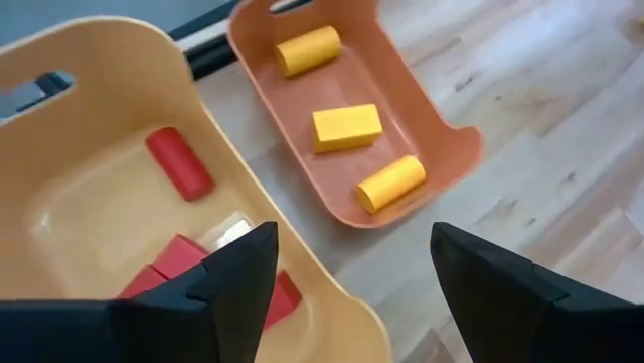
the yellow bin at (60, 203) sideways distance from gripper (mm; count right as positive): -227
the yellow bin at (60, 203) forward offset from the jaw tips along the gripper's pointing direction (mm): 146
tool tip to the orange bin at (443, 142) (mm): 218
